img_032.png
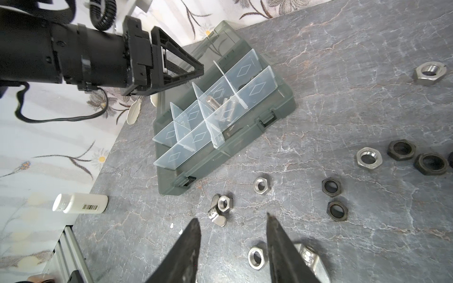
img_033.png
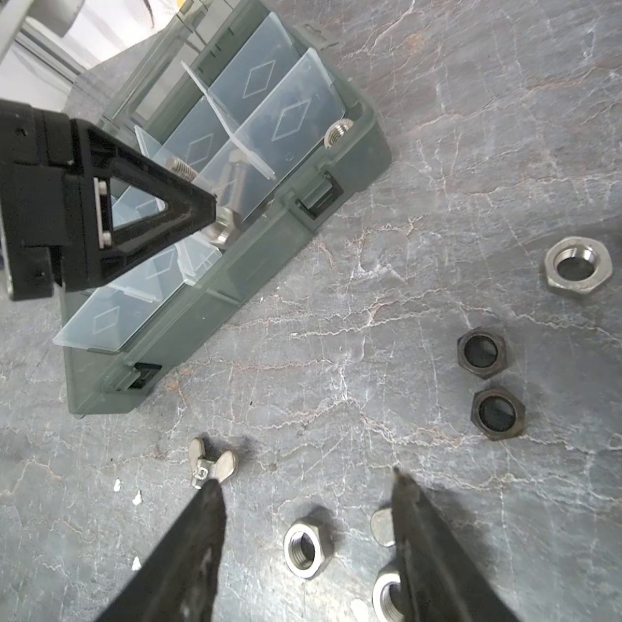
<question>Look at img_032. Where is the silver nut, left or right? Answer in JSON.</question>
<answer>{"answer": "right"}</answer>
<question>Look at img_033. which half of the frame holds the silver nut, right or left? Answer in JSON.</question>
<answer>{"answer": "right"}</answer>
